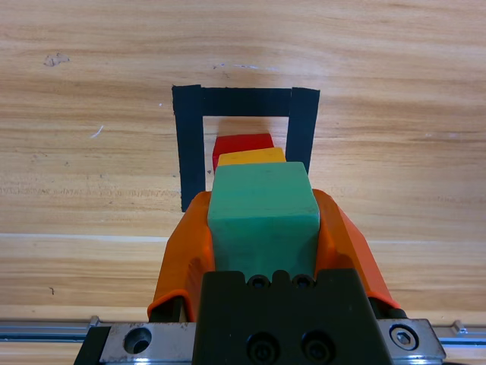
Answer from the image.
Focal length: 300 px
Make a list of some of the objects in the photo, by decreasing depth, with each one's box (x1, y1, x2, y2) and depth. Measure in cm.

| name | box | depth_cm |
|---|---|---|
| black tape | [286, 87, 320, 173] | 21.2 |
| black tape | [203, 88, 292, 117] | 21.2 |
| black tape | [172, 85, 206, 211] | 21.1 |
| red block | [213, 133, 274, 171] | 21.0 |
| yellow block | [218, 148, 286, 167] | 16.5 |

